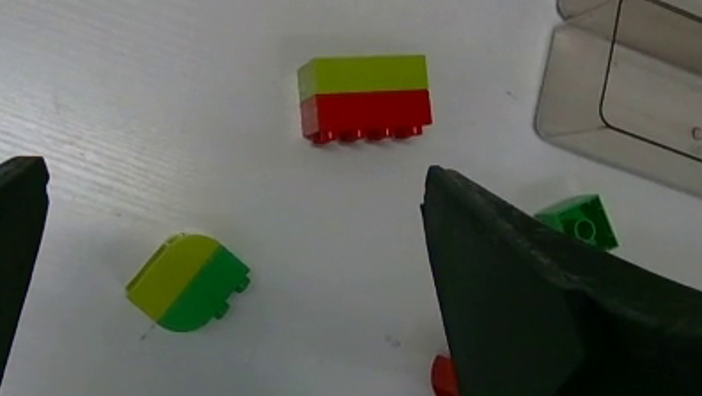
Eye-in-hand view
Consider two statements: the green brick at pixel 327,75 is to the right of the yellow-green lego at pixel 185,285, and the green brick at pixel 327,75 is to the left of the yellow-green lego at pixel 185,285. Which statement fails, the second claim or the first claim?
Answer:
The second claim
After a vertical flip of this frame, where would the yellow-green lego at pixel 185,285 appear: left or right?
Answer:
Left
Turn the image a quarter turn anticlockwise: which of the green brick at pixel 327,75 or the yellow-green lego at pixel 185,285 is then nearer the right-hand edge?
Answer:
The yellow-green lego
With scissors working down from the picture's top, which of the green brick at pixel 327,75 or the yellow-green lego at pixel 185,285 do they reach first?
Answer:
The green brick
